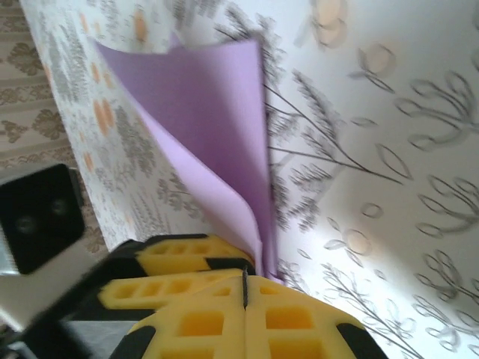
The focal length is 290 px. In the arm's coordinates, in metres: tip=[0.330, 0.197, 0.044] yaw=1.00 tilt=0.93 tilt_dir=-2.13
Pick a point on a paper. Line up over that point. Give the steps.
Paper: at (198, 99)
Spot straight below the gripper: (315, 248)
Gap right in the image ≈ -0.059 m
Gap up in the image ≈ 0.050 m
Image right, in the arm's axes = (cos(yaw), sin(yaw)) = (cos(1.00), sin(1.00)) = (0.540, 0.841)
Image up, in the arm's axes = (-sin(yaw), cos(yaw)) = (-0.841, 0.540)
Move = gap right × image right + gap up × image up = -0.059 × (0.540, 0.841) + 0.050 × (-0.841, 0.540) = (-0.074, -0.023) m
Goal = tip + move = (0.330, 0.197) + (-0.074, -0.023) = (0.256, 0.174) m
Length of the move = √((-0.074)² + (-0.023)²) = 0.077 m
Lined up before the move (within 0.02 m)? 0.077 ≥ 0.02, so no
